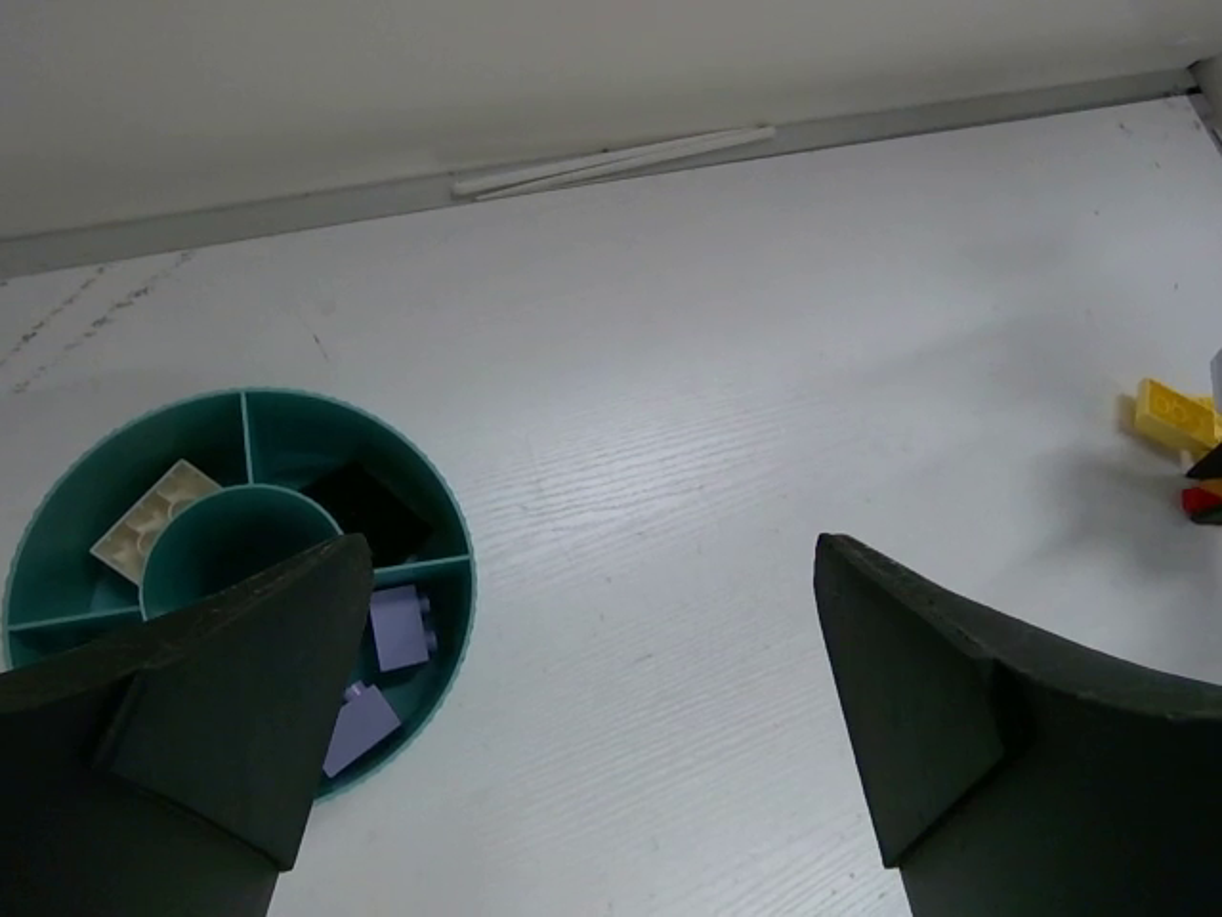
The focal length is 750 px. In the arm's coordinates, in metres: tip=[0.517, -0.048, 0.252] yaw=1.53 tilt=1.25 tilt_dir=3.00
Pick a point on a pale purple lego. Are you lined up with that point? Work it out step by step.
Pale purple lego: at (405, 639)
Where the gripper would land, going straight down: (466, 661)
Gap right in the image ≈ -0.030 m
Gap up in the image ≈ 0.002 m
Image right, in the arm's axes = (cos(yaw), sin(yaw)) = (cos(1.53), sin(1.53)) = (0.041, 0.999)
Image up, in the arm's axes = (-sin(yaw), cos(yaw)) = (-0.999, 0.041)
Move = gap right × image right + gap up × image up = -0.030 × (0.041, 0.999) + 0.002 × (-0.999, 0.041) = (-0.003, -0.030) m
Goal = tip + move = (0.517, -0.048) + (-0.003, -0.030) = (0.514, -0.078) m
Distance to move = √((-0.003)² + (-0.030)²) = 0.030 m
Lined up (within 0.02 m)? 0.030 ≥ 0.02, so no
